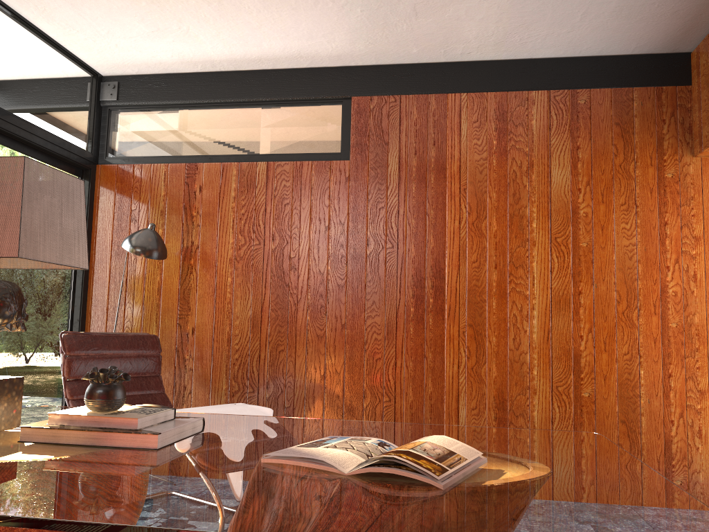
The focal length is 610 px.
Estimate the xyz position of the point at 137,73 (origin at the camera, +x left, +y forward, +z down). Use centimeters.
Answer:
(143, 405, -127)

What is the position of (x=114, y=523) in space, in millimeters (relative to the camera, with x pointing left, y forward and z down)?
(358, 915, 383)

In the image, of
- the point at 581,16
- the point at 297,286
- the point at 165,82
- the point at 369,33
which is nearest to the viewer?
the point at 581,16

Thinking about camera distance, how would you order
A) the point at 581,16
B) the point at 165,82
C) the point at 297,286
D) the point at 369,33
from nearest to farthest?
the point at 581,16 < the point at 369,33 < the point at 297,286 < the point at 165,82

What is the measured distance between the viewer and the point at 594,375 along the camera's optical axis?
3.45 meters

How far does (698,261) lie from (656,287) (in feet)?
0.89

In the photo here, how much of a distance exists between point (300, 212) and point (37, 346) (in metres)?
1.72

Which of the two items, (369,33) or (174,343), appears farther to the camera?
(174,343)

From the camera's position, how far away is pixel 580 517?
1.00 metres

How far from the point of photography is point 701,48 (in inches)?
134

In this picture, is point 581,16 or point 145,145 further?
point 145,145

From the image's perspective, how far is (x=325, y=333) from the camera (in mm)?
3700

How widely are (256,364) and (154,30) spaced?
6.62ft

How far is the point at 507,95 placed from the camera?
12.1 feet

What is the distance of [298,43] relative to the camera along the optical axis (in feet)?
11.7

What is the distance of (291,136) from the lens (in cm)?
390

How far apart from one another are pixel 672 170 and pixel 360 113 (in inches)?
72.8

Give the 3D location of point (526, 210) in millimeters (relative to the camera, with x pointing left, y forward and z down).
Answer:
(-1008, 3598, -323)

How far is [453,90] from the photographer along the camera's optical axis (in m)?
3.74

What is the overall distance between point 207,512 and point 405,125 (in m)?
3.10

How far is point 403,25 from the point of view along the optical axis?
333 centimetres

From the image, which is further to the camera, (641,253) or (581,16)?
(641,253)

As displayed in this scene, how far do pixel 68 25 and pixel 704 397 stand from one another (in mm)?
4067
